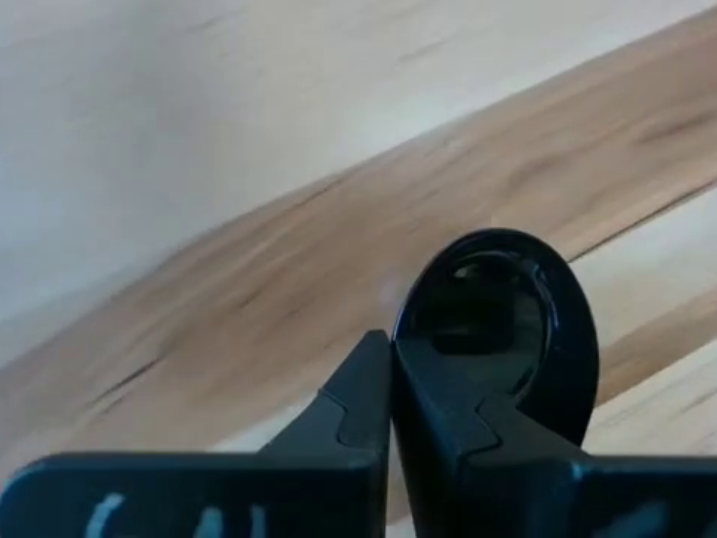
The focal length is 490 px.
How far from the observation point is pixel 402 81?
101mm

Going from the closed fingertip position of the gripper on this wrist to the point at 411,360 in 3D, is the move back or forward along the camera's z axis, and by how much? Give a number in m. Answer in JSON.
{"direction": "back", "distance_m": 0.021}

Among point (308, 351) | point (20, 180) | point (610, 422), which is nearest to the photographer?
point (20, 180)

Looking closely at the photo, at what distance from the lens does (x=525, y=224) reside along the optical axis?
0.381 feet

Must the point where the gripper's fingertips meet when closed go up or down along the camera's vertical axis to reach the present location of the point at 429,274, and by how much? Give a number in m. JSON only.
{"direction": "up", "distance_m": 0.019}

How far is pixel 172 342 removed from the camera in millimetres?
99

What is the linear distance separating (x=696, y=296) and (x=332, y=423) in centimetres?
12.4

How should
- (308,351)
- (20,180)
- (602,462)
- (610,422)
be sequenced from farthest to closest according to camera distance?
(610,422) → (308,351) → (20,180) → (602,462)

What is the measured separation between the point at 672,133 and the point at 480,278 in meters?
0.063

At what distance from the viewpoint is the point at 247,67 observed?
0.302ft

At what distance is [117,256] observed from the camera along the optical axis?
92mm

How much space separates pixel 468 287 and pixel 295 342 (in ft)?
0.140

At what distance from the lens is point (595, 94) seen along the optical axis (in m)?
0.114

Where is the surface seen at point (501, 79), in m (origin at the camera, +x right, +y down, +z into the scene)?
(0.031, -0.042, 0.107)

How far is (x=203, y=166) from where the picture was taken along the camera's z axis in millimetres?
93

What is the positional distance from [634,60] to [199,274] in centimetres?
11.1

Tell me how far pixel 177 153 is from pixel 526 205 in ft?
0.257

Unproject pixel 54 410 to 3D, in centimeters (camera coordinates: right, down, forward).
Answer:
(-6.1, 2.8, 9.5)

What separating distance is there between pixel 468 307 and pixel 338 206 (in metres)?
0.040

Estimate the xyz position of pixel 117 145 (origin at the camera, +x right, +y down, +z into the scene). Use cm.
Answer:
(-4.5, -2.3, 8.9)

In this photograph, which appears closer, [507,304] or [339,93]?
[339,93]

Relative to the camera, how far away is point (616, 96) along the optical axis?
116 millimetres

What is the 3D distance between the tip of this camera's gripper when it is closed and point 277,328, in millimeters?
28

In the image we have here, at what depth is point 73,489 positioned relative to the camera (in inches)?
1.34

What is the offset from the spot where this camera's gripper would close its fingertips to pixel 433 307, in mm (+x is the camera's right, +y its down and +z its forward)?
(9, -11, 4)

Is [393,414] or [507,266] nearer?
[393,414]
